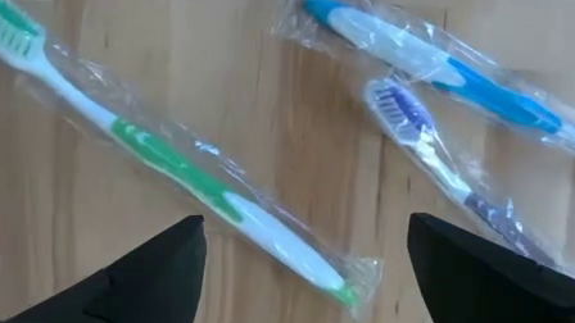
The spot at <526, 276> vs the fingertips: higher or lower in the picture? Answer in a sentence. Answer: The spot at <526, 276> is lower in the picture.
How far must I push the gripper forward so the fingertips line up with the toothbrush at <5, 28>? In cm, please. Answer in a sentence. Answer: That'd be 5.7 cm.
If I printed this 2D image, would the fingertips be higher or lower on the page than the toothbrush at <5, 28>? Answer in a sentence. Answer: The fingertips are lower in the 2D image.
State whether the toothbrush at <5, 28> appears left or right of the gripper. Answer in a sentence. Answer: It's left for the toothbrush at <5, 28>.
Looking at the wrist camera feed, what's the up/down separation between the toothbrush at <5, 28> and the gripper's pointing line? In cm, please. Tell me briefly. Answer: 4.7 cm up in the tool frame.
